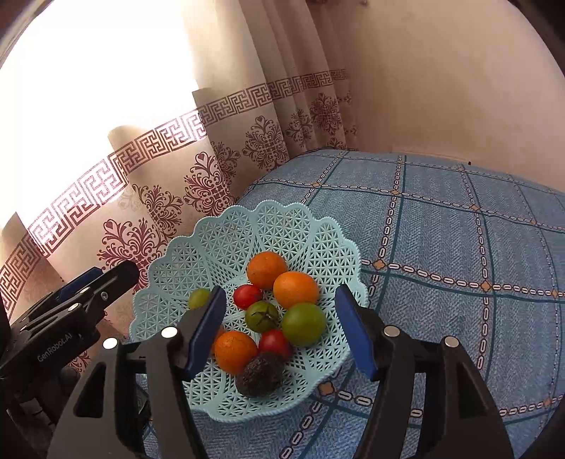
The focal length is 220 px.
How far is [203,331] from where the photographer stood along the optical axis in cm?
8.0

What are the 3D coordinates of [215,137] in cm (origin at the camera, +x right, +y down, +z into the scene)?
(-14.7, -21.3, 43.9)

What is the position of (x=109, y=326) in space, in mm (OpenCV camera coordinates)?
(-264, 144, 234)

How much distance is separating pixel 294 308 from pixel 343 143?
0.653m

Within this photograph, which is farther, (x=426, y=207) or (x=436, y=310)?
(x=426, y=207)

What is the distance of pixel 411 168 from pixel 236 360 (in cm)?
37.9

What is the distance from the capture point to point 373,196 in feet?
0.914

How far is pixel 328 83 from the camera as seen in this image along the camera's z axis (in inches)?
21.24

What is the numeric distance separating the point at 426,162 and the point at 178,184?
0.454 metres

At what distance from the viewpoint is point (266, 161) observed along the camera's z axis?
0.481m

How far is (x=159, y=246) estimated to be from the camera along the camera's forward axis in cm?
27.2

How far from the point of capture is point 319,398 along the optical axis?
0.128 m

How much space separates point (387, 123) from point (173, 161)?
0.919 meters

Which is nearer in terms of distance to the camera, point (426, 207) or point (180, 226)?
point (426, 207)

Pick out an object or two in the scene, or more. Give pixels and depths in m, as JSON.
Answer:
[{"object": "dark wrinkled avocado", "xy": [260, 375], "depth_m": 0.111}, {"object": "blue checked bedspread", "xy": [459, 254], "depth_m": 0.175}, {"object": "pale turquoise lattice plastic basket", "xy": [219, 244], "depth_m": 0.249}, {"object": "small yellow-green fruit", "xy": [198, 297], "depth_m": 0.198}, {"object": "large round green tomato", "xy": [304, 324], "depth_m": 0.142}, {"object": "small red tomato", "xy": [247, 296], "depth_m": 0.191}]

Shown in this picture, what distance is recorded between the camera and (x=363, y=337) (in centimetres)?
7.3

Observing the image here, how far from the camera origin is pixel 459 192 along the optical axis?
242 millimetres
